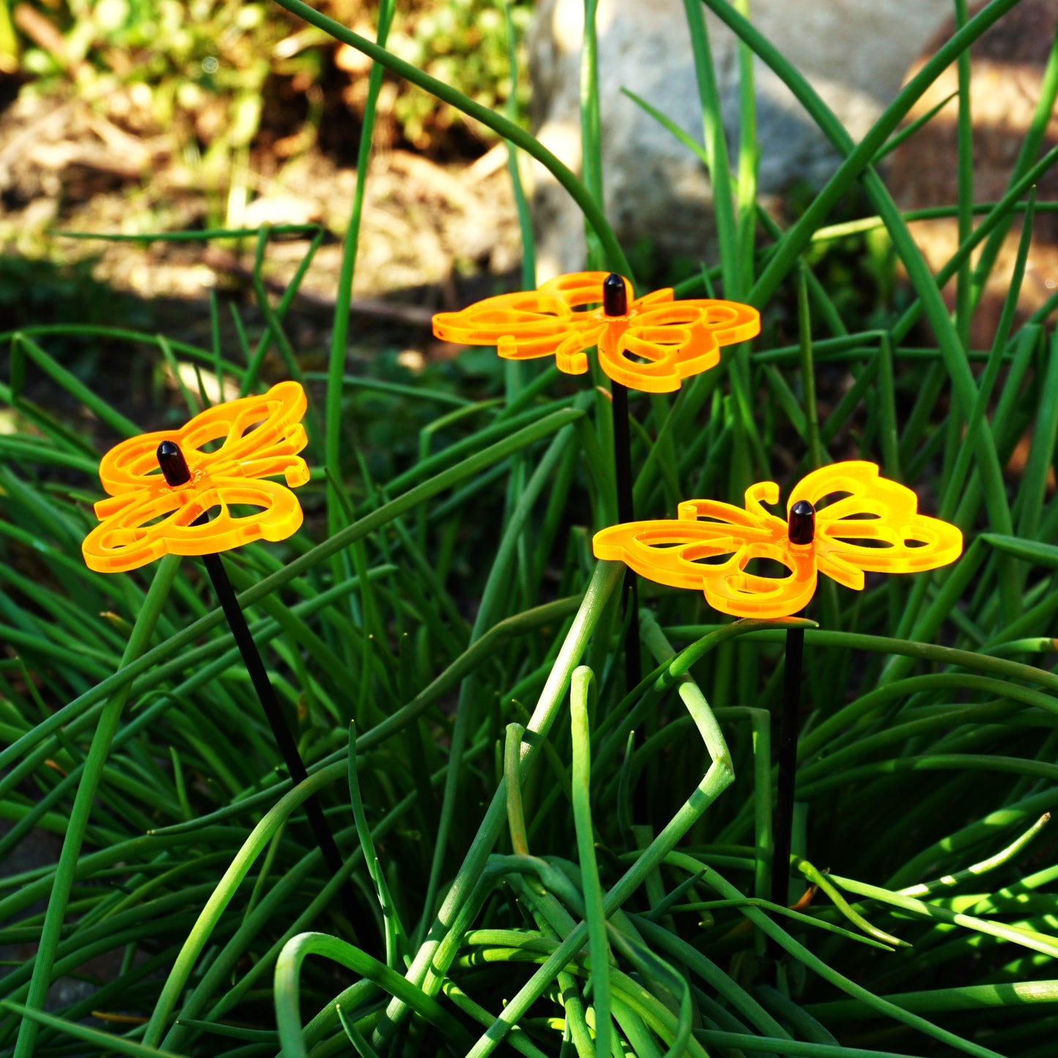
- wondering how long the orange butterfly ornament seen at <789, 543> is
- Approx. 7.4 centimetres.
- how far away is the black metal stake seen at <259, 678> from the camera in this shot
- Approx. 37.5 centimetres.
